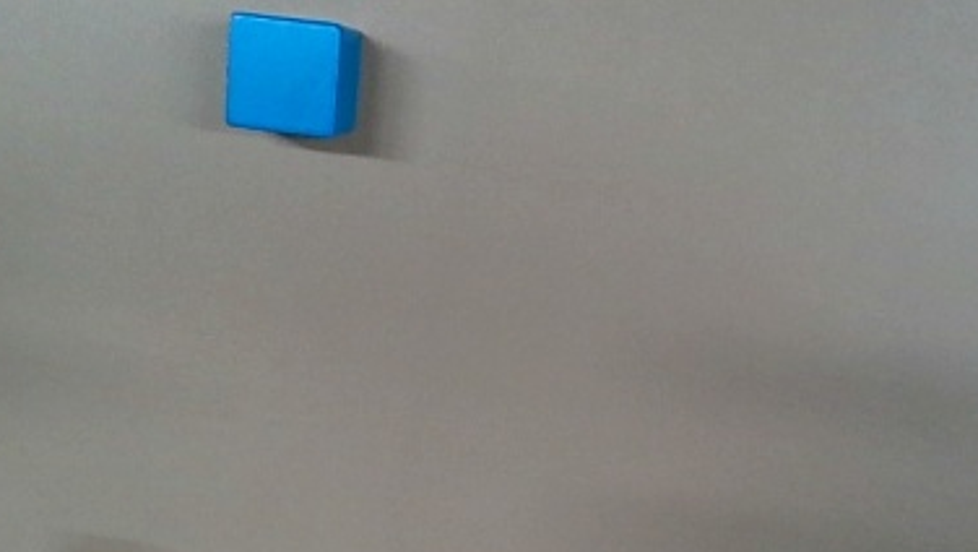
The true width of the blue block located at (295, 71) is 2.2 inches.
